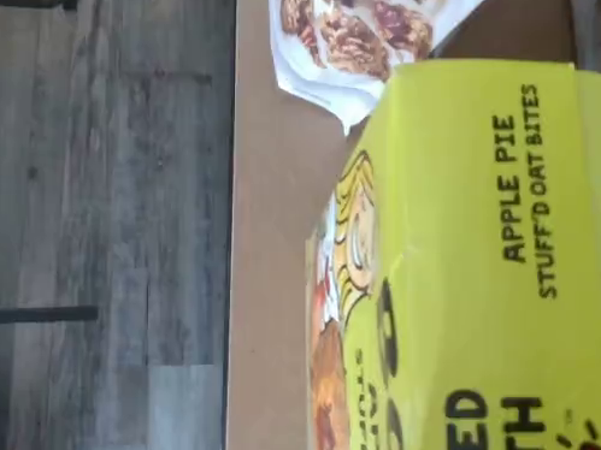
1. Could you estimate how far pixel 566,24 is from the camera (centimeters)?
around 32.9 cm
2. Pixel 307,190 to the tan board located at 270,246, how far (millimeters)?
around 28 mm
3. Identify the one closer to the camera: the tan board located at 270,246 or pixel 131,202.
the tan board located at 270,246
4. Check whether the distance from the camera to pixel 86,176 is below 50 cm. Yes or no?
no
